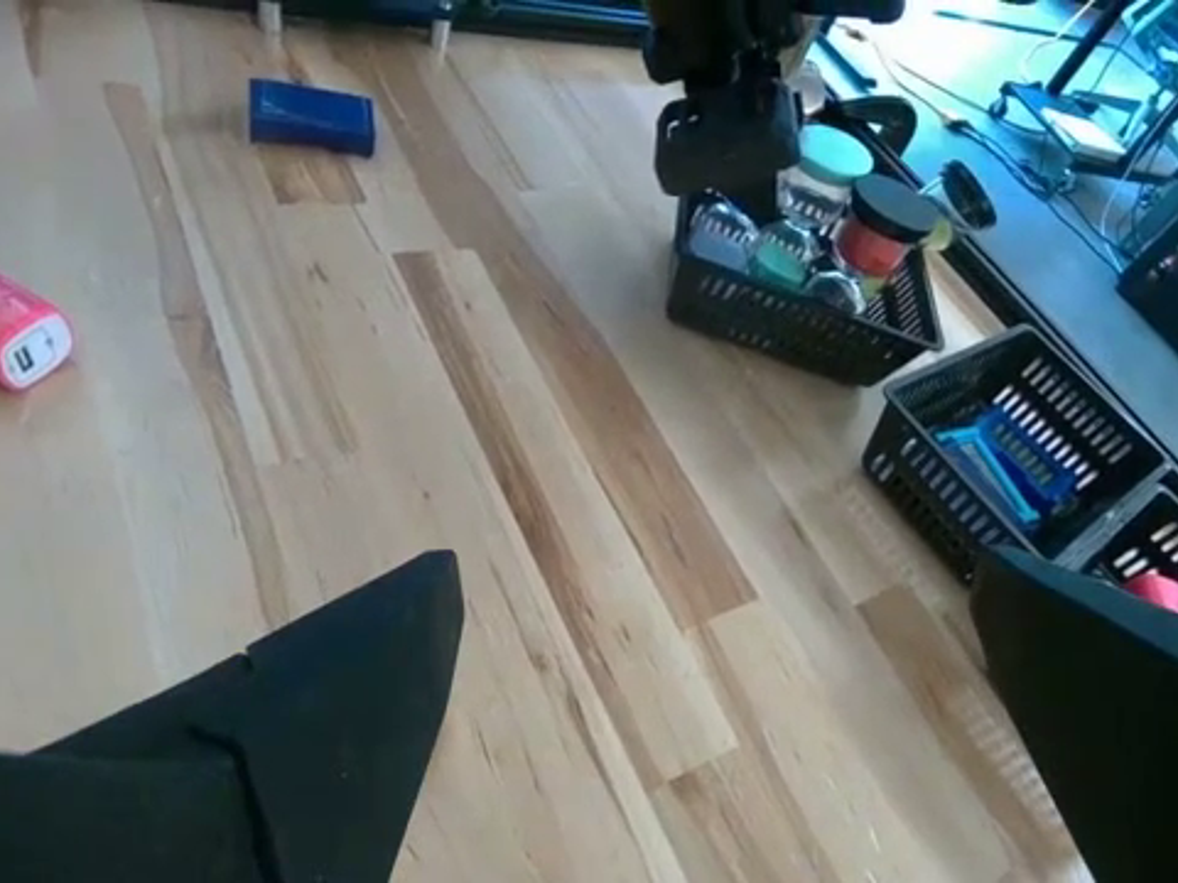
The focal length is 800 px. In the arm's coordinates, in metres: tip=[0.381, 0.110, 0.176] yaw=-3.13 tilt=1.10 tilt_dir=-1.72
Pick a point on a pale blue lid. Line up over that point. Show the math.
Pale blue lid: at (835, 160)
Going straight down, the gripper lands at: (514, 878)
Offset right in the picture ≈ 0.112 m
Offset up in the picture ≈ 0.319 m
Picture right, in the arm's axes = (cos(yaw), sin(yaw)) = (cos(-3.13), sin(-3.13)) = (-1.000, -0.012)
Picture up, in the arm's axes = (-sin(yaw), cos(yaw)) = (0.012, -1.000)
Move = offset right × picture right + offset up × picture up = 0.112 × (-1.000, -0.012) + 0.319 × (0.012, -1.000) = (-0.108, -0.320) m
New position = tip + move = (0.381, 0.110) + (-0.108, -0.320) = (0.273, -0.210) m
Distance to move = √((-0.108)² + (-0.320)²) = 0.338 m
Lined up to begin with (within 0.02 m)? 0.338 ≥ 0.02, so no
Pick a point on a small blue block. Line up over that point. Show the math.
Small blue block: at (303, 114)
Going straight down, the gripper lands at: (514, 878)
Offset right in the picture ≈ -0.159 m
Offset up in the picture ≈ 0.343 m
Picture right, in the arm's axes = (cos(yaw), sin(yaw)) = (cos(-3.13), sin(-3.13)) = (-1.000, -0.012)
Picture up, in the arm's axes = (-sin(yaw), cos(yaw)) = (0.012, -1.000)
Move = offset right × picture right + offset up × picture up = -0.159 × (-1.000, -0.012) + 0.343 × (0.012, -1.000) = (0.163, -0.341) m
New position = tip + move = (0.381, 0.110) + (0.163, -0.341) = (0.544, -0.231) m
Distance to move = √(0.163² + (-0.341)²) = 0.378 m
Lined up to begin with (within 0.02 m)? 0.378 ≥ 0.02, so no
